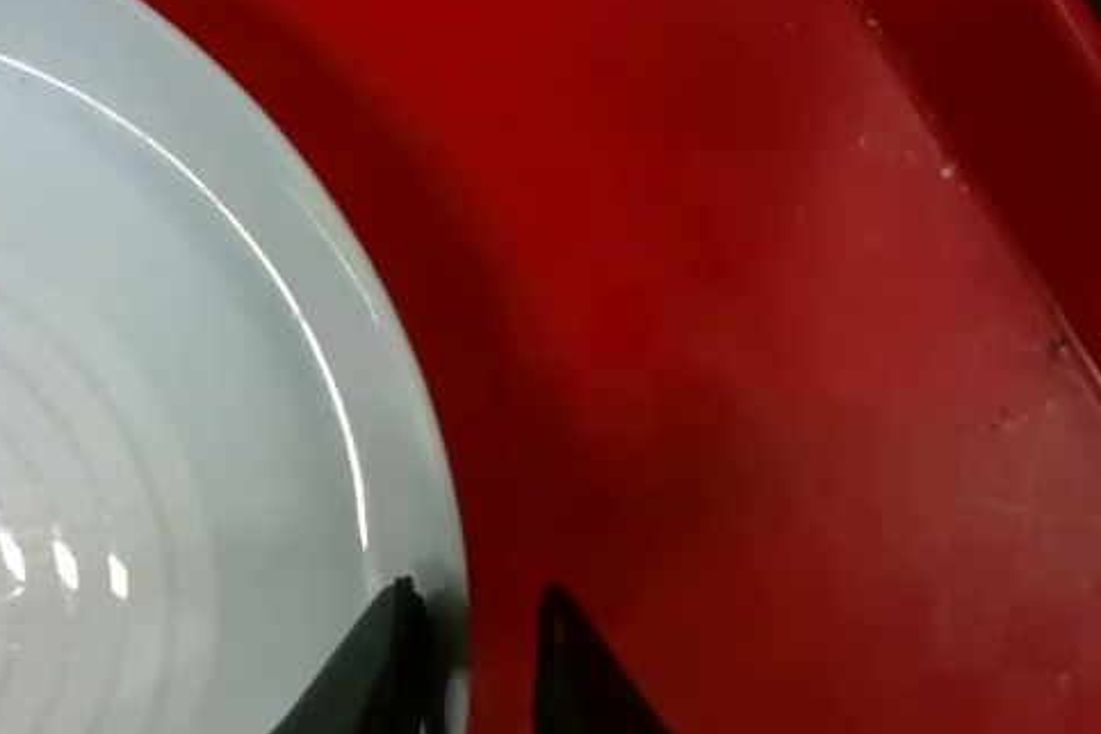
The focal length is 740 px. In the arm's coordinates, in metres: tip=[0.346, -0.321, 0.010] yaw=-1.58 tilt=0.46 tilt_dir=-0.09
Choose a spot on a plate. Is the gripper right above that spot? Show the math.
Plate: pixel (103, 482)
Going straight down, the gripper lands at: (473, 593)
Gap right in the image ≈ -0.056 m
Gap up in the image ≈ 0.014 m
Image right, in the arm's axes = (cos(yaw), sin(yaw)) = (cos(-1.58), sin(-1.58)) = (-0.009, -1.000)
Image up, in the arm's axes = (-sin(yaw), cos(yaw)) = (1.000, -0.009)
Move = gap right * image right + gap up * image up = -0.056 * (-0.009, -1.000) + 0.014 * (1.000, -0.009) = (0.015, 0.056) m
Goal = tip + move = (0.346, -0.321) + (0.015, 0.056) = (0.361, -0.265) m
Distance to move = sqrt(0.015^2 + 0.056^2) = 0.058 m
Lined up (within 0.02 m)? 0.058 >= 0.02, so no
